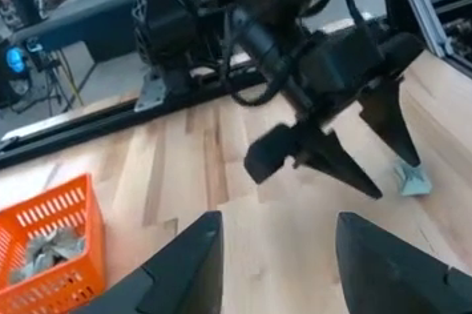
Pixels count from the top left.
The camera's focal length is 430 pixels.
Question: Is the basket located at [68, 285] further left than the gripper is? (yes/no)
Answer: yes

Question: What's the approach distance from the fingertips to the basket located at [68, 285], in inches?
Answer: 8.2

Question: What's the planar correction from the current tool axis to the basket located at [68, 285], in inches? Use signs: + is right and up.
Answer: [-6.2, -6.8]

